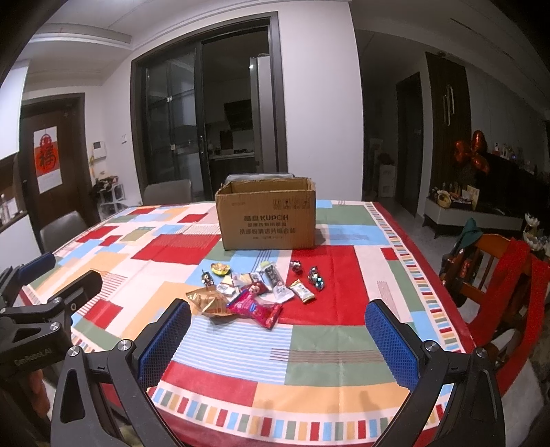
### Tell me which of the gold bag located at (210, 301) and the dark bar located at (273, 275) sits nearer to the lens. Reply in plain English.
From the camera's viewpoint, the closer of the gold bag located at (210, 301) and the dark bar located at (273, 275) is the gold bag.

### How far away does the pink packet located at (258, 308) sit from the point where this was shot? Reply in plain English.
The estimated depth of the pink packet located at (258, 308) from the camera is 31.7 centimetres.

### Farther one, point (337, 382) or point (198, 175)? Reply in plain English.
In terms of distance to the camera, between point (337, 382) and point (198, 175) the larger belongs to point (198, 175).

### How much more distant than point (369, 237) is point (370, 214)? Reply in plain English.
The offset in depth of point (370, 214) relative to point (369, 237) is 16.1 centimetres.

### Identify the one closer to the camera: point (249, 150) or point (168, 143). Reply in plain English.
When point (249, 150) and point (168, 143) are compared by distance to the camera, the closer is point (168, 143).

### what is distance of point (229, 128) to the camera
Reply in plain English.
In this image, the depth of point (229, 128) is roughly 365.2 centimetres.

